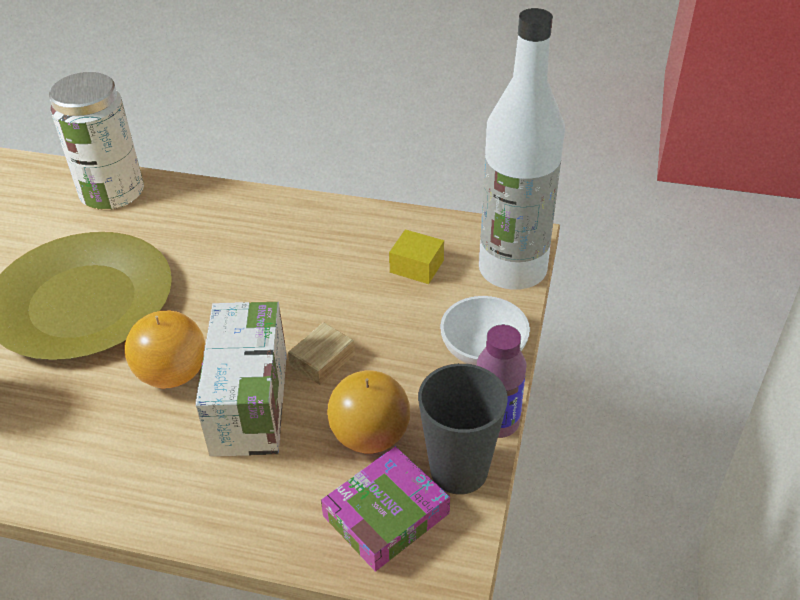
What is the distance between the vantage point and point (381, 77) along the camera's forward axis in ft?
8.19

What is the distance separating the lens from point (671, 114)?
6.628 ft

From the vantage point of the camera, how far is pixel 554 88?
244.1 centimetres

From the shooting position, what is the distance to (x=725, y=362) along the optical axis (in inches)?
68.90

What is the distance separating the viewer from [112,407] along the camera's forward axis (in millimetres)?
903

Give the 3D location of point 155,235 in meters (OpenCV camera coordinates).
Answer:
(-0.286, -0.075, 1.086)

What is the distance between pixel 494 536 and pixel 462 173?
4.853 feet

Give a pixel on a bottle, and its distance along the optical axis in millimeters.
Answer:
(522, 165), 895 millimeters

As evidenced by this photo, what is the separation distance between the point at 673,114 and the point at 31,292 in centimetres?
147.0

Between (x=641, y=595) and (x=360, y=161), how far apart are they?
1.22 metres

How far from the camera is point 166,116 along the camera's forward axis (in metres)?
2.38

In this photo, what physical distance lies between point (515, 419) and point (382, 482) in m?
0.14

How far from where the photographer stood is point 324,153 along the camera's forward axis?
2.25 meters

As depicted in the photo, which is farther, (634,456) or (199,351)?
(634,456)

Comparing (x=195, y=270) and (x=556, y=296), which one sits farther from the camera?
(x=556, y=296)

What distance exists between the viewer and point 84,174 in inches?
42.49

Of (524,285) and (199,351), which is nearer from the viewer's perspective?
(199,351)

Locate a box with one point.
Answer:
(385, 507)

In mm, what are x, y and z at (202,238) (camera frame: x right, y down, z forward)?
(-230, -72, 1081)
